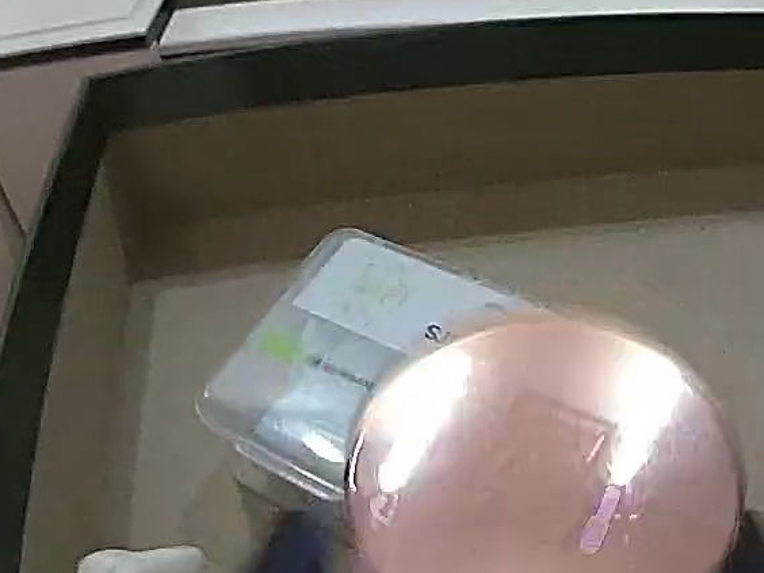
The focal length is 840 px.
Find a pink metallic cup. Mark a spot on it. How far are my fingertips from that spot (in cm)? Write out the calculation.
Where the fingertips would meet: pixel (506, 532), depth ≈ 13.1 cm
Pink metallic cup: pixel (546, 488), depth ≈ 9.4 cm
Ahead = object depth - fingertip depth = 9.4 - 13.1 = -3.7 cm
Right of the fingertips ≈ 0.5 cm
Down from the fingertips ≈ -1.5 cm
Straight-line distance = sqrt(ahead^2 + right^2 + down^2) = sqrt((-3.7)^2 + 0.5^2 + (-1.5)^2) = 4.0 cm
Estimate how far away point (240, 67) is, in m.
0.202
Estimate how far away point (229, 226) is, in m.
0.228
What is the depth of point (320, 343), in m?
0.168
